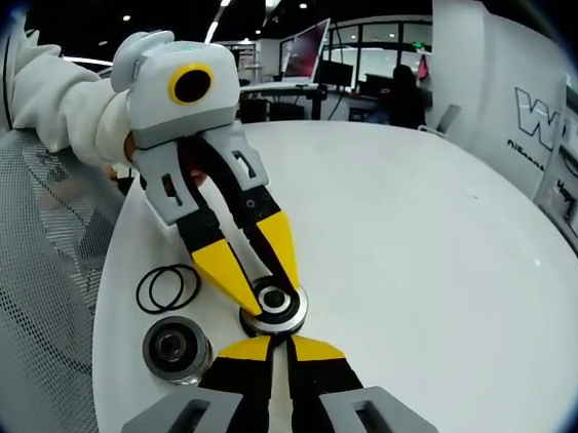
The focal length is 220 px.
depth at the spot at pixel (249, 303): 11cm.
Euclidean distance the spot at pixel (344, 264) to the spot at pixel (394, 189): 18cm.
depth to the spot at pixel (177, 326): 10cm.
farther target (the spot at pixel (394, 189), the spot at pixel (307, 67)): The spot at pixel (307, 67).
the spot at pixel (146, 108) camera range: 9cm.
